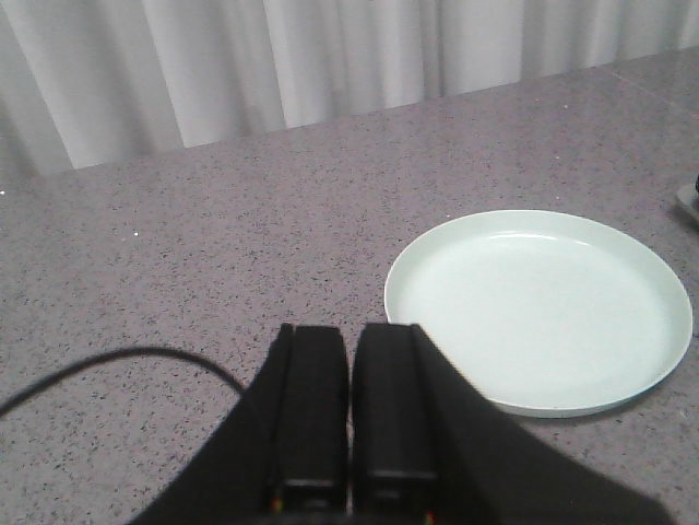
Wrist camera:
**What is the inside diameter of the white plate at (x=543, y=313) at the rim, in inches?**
6.6

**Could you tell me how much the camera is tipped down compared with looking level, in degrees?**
38

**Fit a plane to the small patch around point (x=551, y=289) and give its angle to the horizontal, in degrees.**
1

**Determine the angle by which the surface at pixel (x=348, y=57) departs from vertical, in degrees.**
3

